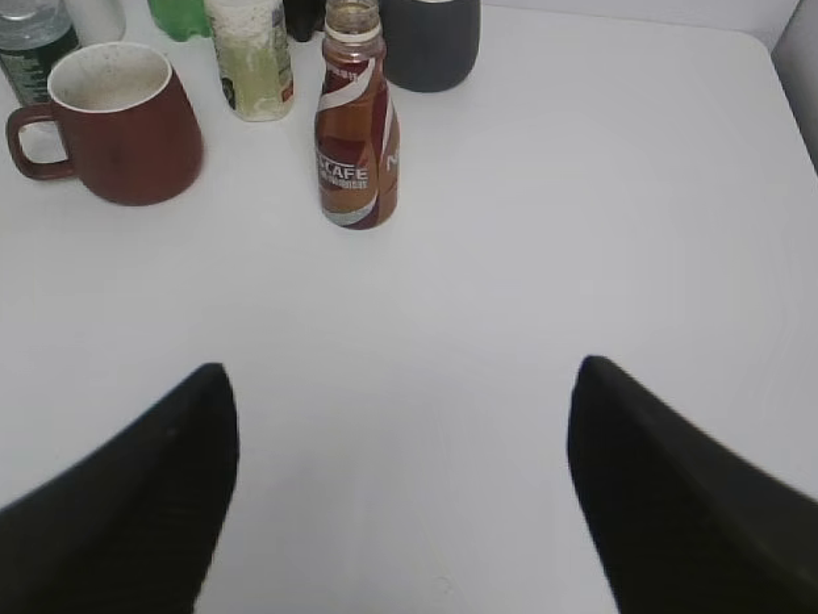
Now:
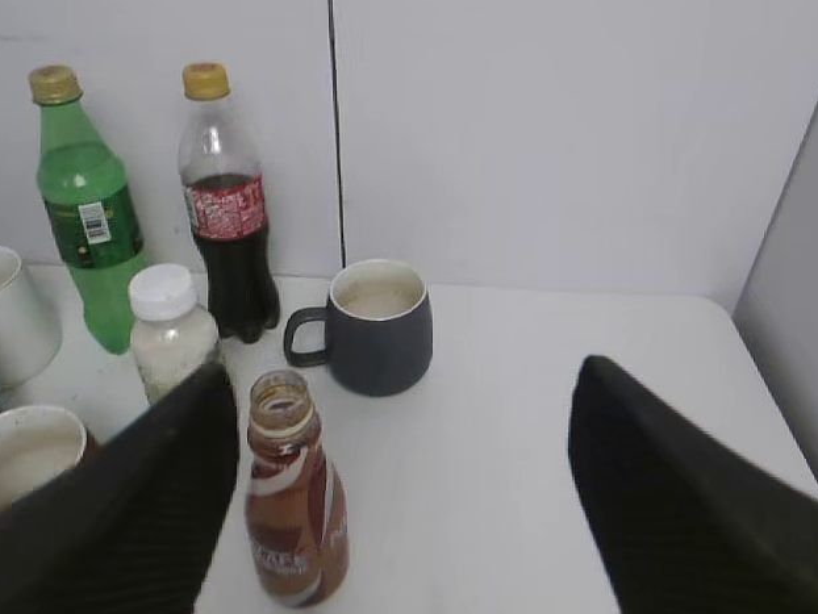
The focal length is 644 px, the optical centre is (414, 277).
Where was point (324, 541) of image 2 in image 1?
[382, 160]
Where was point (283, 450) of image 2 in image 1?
[354, 58]
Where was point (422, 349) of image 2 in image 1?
[469, 44]
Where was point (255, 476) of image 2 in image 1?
[327, 91]
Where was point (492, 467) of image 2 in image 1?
[524, 151]
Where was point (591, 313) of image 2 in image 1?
[631, 39]
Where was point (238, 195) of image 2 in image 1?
out of view
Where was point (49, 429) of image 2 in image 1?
[135, 67]
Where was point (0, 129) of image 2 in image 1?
out of view
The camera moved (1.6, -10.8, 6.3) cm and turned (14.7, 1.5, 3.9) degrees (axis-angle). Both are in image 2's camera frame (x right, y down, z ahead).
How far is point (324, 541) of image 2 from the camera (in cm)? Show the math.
Match in image 1: (382, 160)
Lens distortion: small
Without the rotation = (382, 160) rotated by (-14.7, -1.5, -3.9) degrees = (363, 329)
Shift in y = 329 - 541 = -212 px
Pixels from centre = 329 - 277 = 52 px
Depth = (focal length × move down - pixels from centre × move ahead) / shift = (644 × (-10.8) - 52 × 6.3) / (-212) = (-6955.2 - 327.6) / (-212) = -7282.8 / (-212) = 34.4 cm
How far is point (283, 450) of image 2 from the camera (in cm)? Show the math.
Match in image 1: (354, 58)
Lens distortion: small
Without the rotation = (354, 58) rotated by (-14.7, -1.5, -3.9) degrees = (332, 235)
Shift in y = 235 - 450 = -215 px
Pixels from centre = 235 - 277 = -42 px
Depth = (focal length × move down - pixels from centre × move ahead) / shift = (644 × (-10.8) - (-42) × 6.3) / (-215) = (-6955.2 - (-264.6)) / (-215) = -6690.6 / (-215) = 31.1 cm
